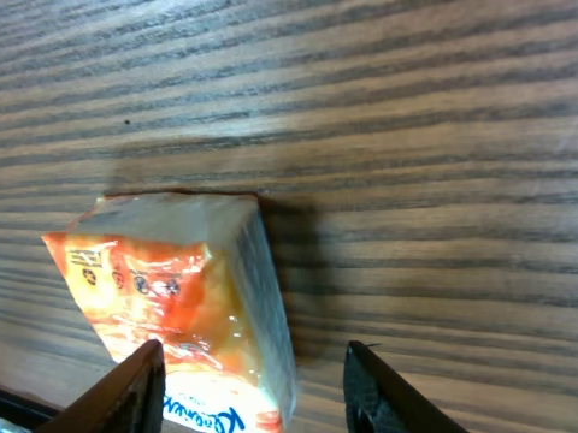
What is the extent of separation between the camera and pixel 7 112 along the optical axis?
0.337 ft

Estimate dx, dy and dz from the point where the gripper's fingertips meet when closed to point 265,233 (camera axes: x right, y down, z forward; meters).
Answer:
(0.003, -0.030, 0.005)

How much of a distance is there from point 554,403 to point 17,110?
16.0 cm

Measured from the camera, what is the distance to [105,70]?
0.277 feet

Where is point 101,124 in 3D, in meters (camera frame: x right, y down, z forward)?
(-0.047, -0.023, 0.094)

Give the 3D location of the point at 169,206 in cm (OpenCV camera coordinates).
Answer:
(-3.0, -0.3, 9.7)

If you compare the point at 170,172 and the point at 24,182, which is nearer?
the point at 170,172

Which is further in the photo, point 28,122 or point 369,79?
point 28,122

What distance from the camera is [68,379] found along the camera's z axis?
0.223m

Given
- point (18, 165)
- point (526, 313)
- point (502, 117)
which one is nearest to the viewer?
point (502, 117)

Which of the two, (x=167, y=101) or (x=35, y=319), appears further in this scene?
(x=35, y=319)

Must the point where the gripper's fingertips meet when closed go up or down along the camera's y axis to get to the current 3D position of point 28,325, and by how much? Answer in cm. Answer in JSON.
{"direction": "down", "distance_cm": 2.3}

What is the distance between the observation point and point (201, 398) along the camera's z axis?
101mm

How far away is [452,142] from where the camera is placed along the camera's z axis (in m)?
0.072

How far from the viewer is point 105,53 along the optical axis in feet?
0.269

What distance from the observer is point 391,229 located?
8.7 cm

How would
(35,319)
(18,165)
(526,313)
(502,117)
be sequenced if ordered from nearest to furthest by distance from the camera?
(502,117) < (526,313) < (18,165) < (35,319)

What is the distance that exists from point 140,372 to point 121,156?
5.5 cm

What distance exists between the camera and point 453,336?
100 mm

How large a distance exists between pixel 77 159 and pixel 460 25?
0.318 ft

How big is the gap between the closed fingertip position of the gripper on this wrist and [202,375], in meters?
0.014

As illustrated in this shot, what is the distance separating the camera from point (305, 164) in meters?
0.083

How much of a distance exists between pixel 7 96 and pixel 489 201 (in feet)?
0.393

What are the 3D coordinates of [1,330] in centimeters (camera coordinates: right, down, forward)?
(-16.9, 6.7, 21.4)

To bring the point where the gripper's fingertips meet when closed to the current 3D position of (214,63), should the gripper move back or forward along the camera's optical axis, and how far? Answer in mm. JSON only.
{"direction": "back", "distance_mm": 19}

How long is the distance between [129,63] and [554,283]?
0.099m

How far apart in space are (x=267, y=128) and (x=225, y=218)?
0.072 ft
